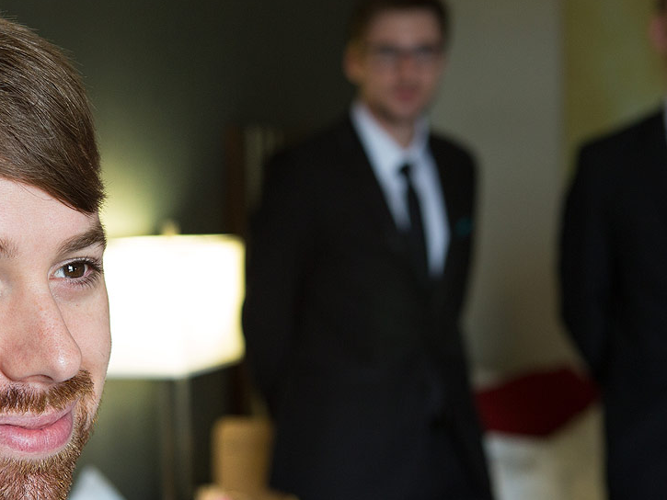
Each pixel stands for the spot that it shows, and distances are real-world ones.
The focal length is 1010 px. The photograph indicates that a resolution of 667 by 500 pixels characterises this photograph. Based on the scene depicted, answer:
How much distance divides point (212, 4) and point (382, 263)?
113 centimetres

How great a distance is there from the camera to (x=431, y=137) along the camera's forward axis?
265cm

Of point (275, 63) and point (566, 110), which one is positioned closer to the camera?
point (275, 63)

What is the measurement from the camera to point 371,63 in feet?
8.19

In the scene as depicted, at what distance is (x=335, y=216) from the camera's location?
239 cm

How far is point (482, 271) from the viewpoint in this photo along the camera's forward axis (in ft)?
17.6

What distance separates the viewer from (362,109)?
8.24 ft

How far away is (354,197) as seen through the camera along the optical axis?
7.87 ft

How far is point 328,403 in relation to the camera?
237 cm

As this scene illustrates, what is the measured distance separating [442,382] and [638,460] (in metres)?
0.48

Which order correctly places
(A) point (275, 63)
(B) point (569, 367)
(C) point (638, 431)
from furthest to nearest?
(B) point (569, 367), (A) point (275, 63), (C) point (638, 431)

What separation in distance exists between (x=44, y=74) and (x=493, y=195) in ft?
15.5

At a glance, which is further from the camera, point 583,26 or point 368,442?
point 583,26

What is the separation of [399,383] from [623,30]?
3.30m

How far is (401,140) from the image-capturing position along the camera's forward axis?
2515 mm

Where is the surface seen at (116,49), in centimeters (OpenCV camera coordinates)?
(-48, -45, 224)

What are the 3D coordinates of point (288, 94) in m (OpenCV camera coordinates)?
(-0.17, -0.60, 3.88)

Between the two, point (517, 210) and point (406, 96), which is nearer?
point (406, 96)

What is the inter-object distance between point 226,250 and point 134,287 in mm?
437

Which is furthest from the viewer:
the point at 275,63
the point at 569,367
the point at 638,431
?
the point at 569,367

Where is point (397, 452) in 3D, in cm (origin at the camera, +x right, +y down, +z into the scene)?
(15, 48, 237)

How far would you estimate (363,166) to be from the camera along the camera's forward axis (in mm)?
2423

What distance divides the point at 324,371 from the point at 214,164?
1.08 m
